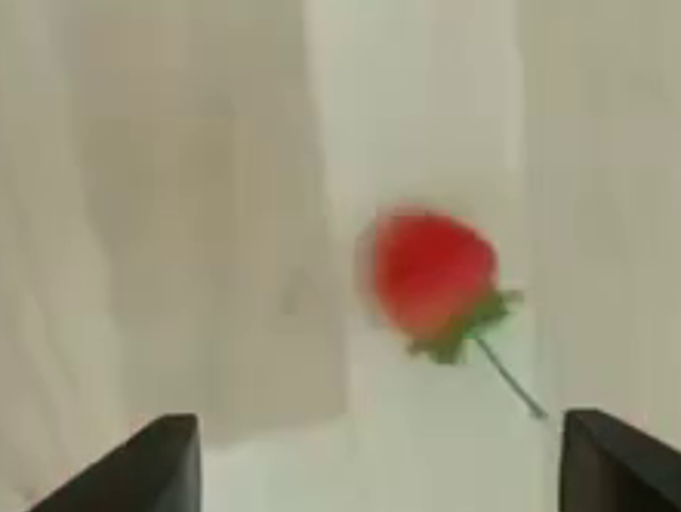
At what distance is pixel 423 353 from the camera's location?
0.22 m

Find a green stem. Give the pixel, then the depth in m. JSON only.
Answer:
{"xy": [432, 276], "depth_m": 0.211}

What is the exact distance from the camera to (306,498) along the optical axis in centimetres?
22.4

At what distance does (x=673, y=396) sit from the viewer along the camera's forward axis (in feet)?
0.83

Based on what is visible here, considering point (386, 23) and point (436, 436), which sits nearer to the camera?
point (386, 23)

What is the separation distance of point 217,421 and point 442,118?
80 mm

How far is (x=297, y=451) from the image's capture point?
22.0 cm

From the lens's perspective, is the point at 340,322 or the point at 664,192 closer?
the point at 340,322

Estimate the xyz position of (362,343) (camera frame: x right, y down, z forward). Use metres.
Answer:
(0.004, 0.019, 0.219)

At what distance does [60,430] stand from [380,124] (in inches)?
3.58

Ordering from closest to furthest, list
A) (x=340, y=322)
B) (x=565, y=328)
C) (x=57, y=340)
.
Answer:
(x=57, y=340)
(x=340, y=322)
(x=565, y=328)

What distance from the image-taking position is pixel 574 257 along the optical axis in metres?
0.23

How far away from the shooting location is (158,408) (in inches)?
8.11

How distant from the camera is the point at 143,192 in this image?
0.19m

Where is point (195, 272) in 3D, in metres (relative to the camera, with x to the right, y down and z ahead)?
(-0.030, 0.004, 0.202)

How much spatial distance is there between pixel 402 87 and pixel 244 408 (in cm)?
7.5

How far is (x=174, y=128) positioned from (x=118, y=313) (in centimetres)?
3.9

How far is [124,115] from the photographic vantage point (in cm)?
18.9
